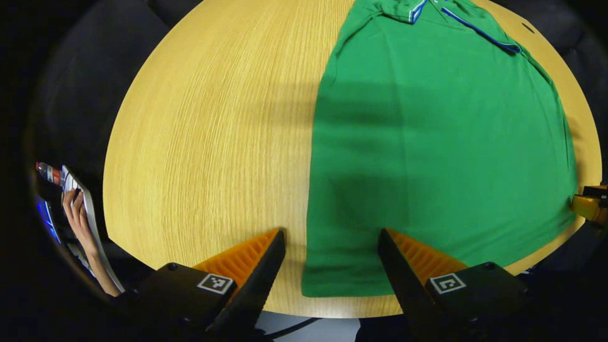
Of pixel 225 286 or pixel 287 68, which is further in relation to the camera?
pixel 287 68

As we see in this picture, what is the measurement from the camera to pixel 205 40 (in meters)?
0.24

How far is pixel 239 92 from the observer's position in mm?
203

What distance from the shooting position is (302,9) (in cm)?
20.9

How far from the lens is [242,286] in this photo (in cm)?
8.8

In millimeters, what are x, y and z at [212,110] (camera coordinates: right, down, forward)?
(-110, -76, 208)

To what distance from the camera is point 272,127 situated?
18.9cm

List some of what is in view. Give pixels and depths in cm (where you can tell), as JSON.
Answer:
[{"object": "wooden table", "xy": [206, 133], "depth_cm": 20.5}, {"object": "green polo shirt", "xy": [438, 133]}]

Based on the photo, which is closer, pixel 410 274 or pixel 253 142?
pixel 410 274

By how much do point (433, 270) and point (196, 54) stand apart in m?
0.40

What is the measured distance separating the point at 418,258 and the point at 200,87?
0.30m

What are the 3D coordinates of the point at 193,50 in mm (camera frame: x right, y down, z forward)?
(-197, -216, 239)

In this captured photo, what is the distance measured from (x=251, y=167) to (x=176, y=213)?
0.414 feet

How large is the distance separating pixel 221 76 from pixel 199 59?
0.08m

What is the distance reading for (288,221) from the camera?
0.18m

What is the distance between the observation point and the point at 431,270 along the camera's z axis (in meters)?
0.08

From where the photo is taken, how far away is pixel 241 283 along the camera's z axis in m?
0.09
